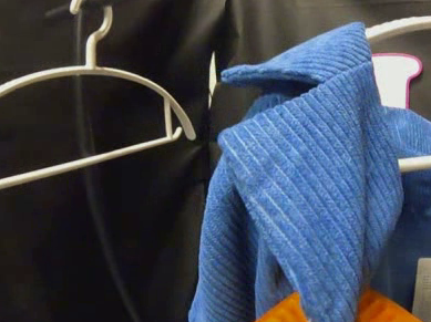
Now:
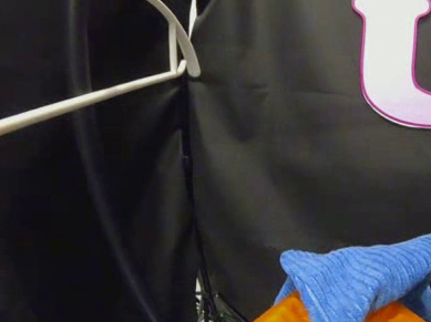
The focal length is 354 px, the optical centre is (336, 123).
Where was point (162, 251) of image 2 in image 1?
[180, 287]
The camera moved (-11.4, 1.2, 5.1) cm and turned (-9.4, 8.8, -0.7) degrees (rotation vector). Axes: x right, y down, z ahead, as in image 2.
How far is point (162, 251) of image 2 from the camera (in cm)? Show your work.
In image 1: (180, 287)
Lens distortion: too large to triangulate
Depth by eye: about 65.6 cm
